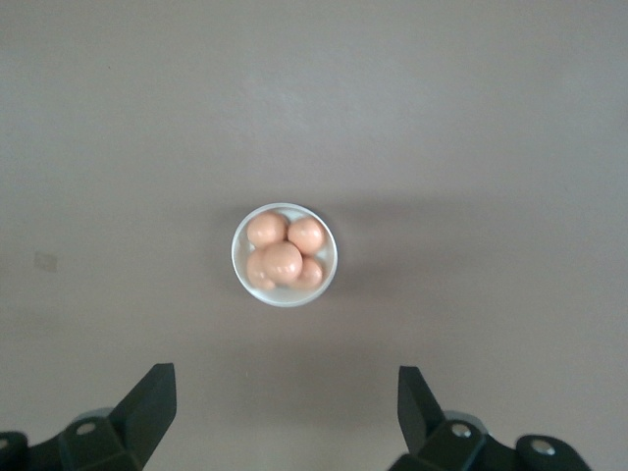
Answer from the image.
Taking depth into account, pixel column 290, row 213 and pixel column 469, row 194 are 21.2 cm apart.
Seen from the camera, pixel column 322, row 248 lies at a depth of 43.7 cm.
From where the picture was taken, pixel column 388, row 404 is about 51.1 cm away.
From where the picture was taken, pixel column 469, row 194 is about 44.7 cm away.
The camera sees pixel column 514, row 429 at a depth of 51.0 cm.
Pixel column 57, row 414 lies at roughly 53.8 cm from the camera.
